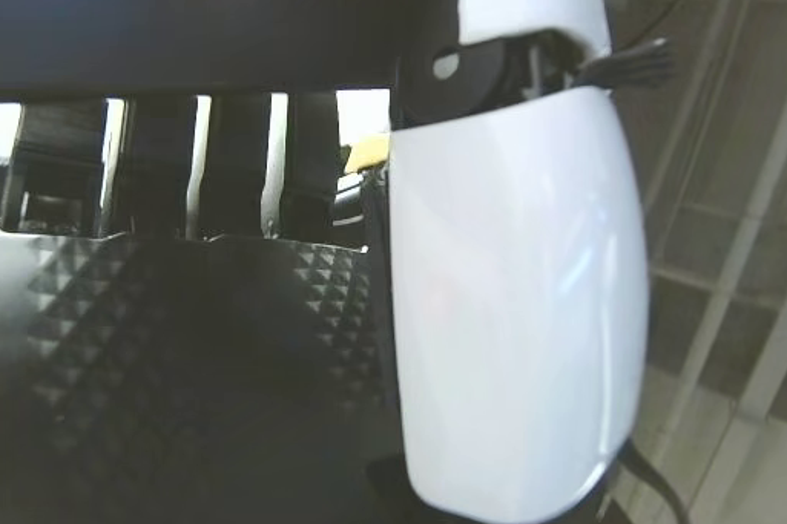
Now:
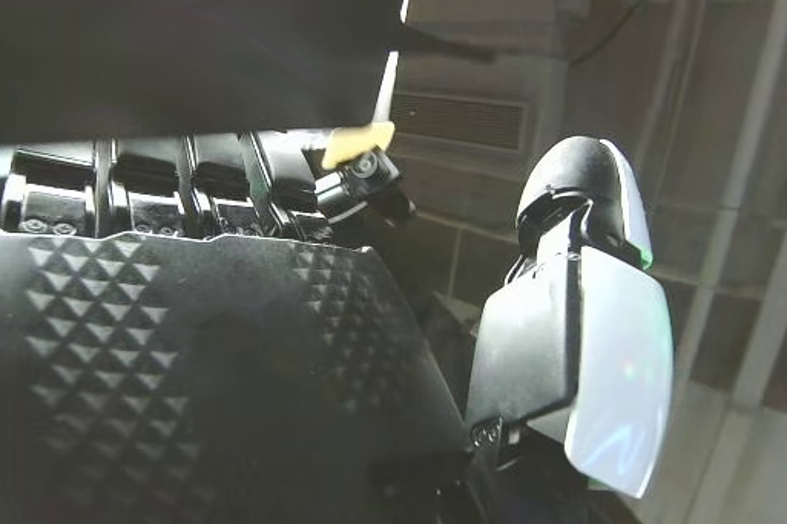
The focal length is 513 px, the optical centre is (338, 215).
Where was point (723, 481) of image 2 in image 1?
[722, 486]
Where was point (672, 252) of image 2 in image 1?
[691, 255]
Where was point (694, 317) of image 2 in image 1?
[707, 321]
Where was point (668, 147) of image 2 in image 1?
[696, 149]
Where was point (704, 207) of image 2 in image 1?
[729, 212]
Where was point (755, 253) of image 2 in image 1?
[777, 262]
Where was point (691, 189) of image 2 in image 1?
[716, 193]
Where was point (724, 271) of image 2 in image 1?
[743, 279]
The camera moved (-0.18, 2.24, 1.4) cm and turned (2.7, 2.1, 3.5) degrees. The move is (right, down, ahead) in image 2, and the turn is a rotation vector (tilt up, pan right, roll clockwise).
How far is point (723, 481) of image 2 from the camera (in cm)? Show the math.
Match in image 1: (722, 486)
Lens distortion: too large to triangulate
Estimated depth ≈ 229.2 cm
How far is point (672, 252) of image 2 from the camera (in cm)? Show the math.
Match in image 1: (691, 255)
Lens distortion: small
With the camera's turn undone = (691, 255) rotated by (-2.7, -2.1, -3.5) degrees = (668, 257)
Disparity in y = 257 - 252 = 5 px, too small to triangulate
Estimated depth ≈ 220.0 cm
